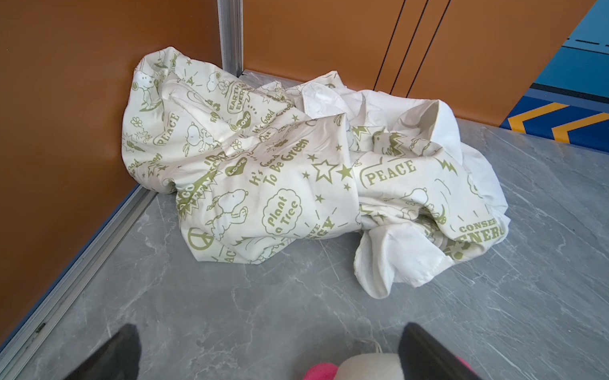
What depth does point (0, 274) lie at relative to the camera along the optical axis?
238 millimetres

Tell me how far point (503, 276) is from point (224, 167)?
14.73 inches

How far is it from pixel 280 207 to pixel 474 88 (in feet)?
1.77

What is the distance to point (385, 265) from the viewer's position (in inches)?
11.07

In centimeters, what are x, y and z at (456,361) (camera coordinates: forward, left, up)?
(8.2, -4.2, -4.5)

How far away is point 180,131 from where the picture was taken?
33.8 centimetres

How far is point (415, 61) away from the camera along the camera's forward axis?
58.2 cm

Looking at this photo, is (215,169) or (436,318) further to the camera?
(436,318)

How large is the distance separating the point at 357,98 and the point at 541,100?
0.41 metres

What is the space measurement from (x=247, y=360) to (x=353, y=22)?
0.58 meters

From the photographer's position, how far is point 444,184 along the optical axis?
27.7 centimetres

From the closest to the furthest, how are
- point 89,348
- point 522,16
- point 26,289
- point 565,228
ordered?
1. point 89,348
2. point 26,289
3. point 565,228
4. point 522,16

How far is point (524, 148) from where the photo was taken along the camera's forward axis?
22.08 inches

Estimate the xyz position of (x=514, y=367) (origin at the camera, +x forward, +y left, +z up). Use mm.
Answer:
(307, -215, -172)

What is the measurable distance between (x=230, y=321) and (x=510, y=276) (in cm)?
35.5

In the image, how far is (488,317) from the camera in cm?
33.7

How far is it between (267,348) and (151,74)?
1.167 ft

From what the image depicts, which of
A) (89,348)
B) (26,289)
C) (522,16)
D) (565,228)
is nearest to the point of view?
(89,348)

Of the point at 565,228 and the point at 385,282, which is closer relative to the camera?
the point at 385,282

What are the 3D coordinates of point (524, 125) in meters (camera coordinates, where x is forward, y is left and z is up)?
(0.629, -0.465, 0.129)

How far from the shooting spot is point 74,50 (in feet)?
0.85

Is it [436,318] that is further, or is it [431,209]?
[436,318]

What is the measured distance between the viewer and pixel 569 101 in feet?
1.90
